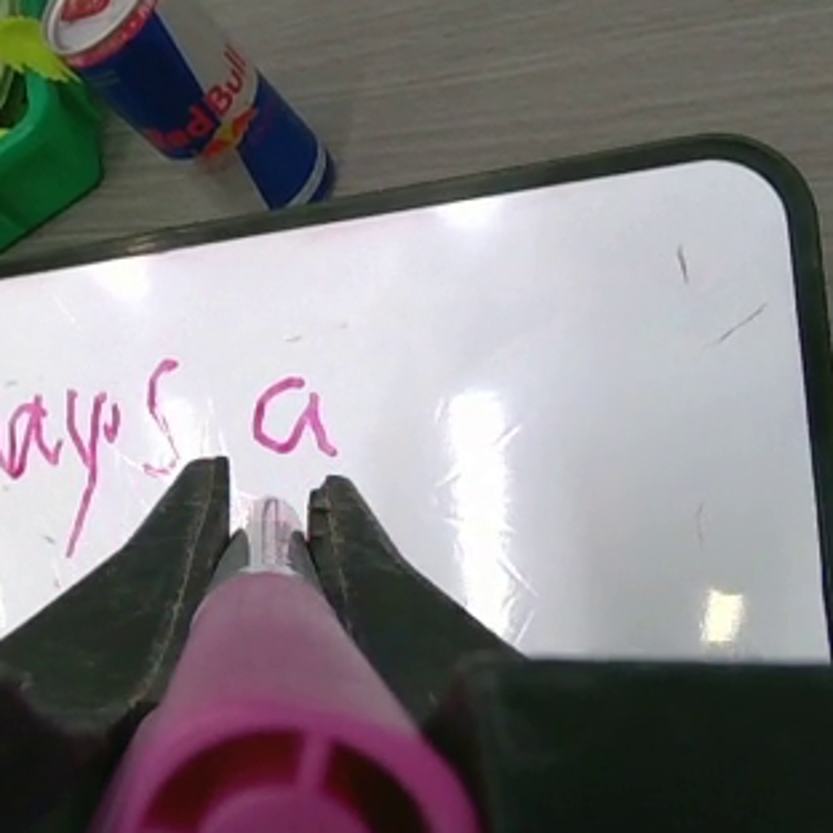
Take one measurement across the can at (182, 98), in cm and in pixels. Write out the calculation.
True span ≈ 4.9 cm
Edges: (143, 136), (236, 48)
Span in pixels = √((236 - 143)² + (136 - 48)²) = 128 px
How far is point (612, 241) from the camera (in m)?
0.229
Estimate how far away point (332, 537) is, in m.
0.115
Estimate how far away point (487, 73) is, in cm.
44.1
